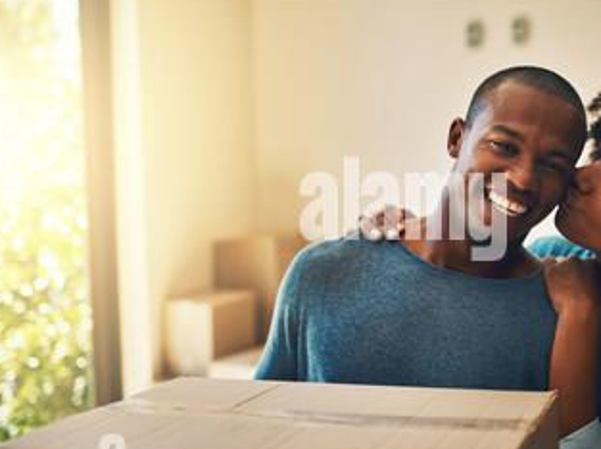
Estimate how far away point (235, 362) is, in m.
3.010
